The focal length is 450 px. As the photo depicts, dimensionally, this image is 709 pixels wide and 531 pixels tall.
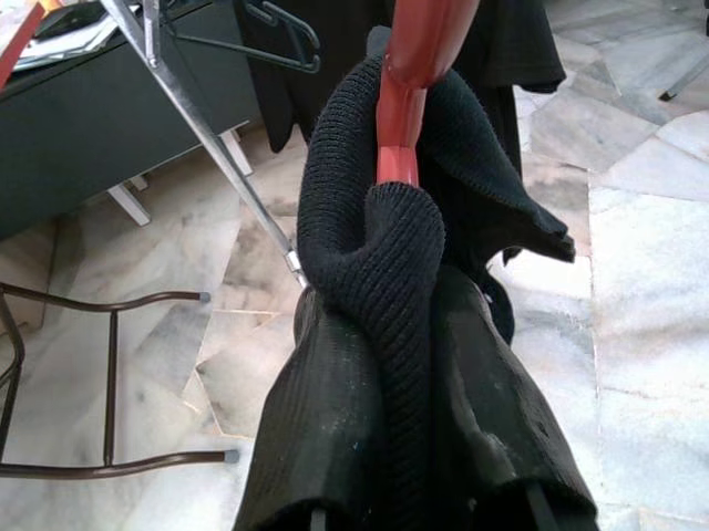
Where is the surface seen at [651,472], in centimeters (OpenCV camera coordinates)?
(46.6, 32.1, 70.6)

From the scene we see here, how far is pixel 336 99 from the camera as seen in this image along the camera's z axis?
10.0cm

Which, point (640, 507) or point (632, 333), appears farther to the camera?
point (632, 333)

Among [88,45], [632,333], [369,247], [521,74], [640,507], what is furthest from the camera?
[88,45]

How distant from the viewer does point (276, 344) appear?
1055 millimetres

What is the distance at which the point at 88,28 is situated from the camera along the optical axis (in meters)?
1.107

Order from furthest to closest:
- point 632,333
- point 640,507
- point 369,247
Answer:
point 632,333
point 640,507
point 369,247

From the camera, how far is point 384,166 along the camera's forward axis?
0.295 feet

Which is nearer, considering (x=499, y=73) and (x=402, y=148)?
(x=402, y=148)

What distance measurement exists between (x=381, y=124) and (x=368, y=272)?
4.2cm

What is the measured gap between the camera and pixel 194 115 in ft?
1.806

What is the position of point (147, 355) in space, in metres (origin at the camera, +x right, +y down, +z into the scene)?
(-0.530, 0.222, 1.145)

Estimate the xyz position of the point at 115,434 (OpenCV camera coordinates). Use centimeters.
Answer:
(-54.4, 37.5, 101.9)

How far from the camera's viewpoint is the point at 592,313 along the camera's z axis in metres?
0.894

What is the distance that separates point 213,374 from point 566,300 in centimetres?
79.9

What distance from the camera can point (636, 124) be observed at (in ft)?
3.894

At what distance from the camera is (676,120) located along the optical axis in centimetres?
115.4

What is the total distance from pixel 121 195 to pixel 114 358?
0.641m

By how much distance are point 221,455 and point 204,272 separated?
570 mm

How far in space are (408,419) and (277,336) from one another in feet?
3.406

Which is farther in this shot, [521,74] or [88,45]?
[88,45]

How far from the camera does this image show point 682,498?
2.217ft

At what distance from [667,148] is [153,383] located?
1.382 meters
